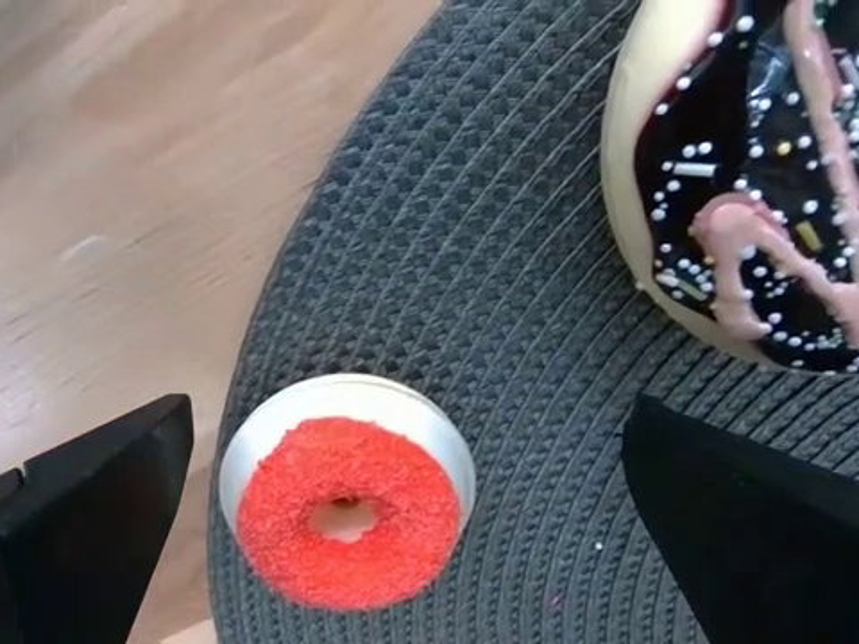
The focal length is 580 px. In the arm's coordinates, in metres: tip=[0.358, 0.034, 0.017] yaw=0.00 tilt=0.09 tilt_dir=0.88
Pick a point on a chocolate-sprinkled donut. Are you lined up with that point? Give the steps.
Chocolate-sprinkled donut: pixel (770, 197)
Going straight down, the gripper lands at: (415, 427)
Offset right in the image ≈ 0.045 m
Offset up in the image ≈ 0.043 m
Image right, in the arm's axes = (cos(yaw), sin(yaw)) = (cos(0.00), sin(0.00)) = (1.000, 0.000)
Image up, in the arm's axes = (-sin(yaw), cos(yaw)) = (0.000, 1.000)
Move = offset right · image right + offset up · image up = 0.045 · (1.000, 0.000) + 0.043 · (0.000, 1.000) = (0.045, 0.043) m
Target = tip + move = (0.358, 0.034) + (0.045, 0.043) = (0.403, 0.077) m
Distance to move = √(0.045² + 0.043²) = 0.062 m
Lined up (within 0.02 m)? 0.062 ≥ 0.02, so no
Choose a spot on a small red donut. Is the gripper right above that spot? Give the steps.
Small red donut: pixel (349, 516)
Going straight down, the gripper lands at: (415, 427)
Offset right in the image ≈ -0.013 m
Offset up in the image ≈ -0.014 m
Image right, in the arm's axes = (cos(yaw), sin(yaw)) = (cos(0.00), sin(0.00)) = (1.000, 0.000)
Image up, in the arm's axes = (-sin(yaw), cos(yaw)) = (0.000, 1.000)
Move = offset right · image right + offset up · image up = -0.013 · (1.000, 0.000) + (-0.014) · (0.000, 1.000) = (-0.013, -0.014) m
Target = tip + move = (0.358, 0.034) + (-0.013, -0.014) = (0.345, 0.020) m
Distance to move = √((-0.013)² + (-0.014)²) = 0.019 m
Lined up (within 0.02 m)? 0.019 < 0.02, so yes
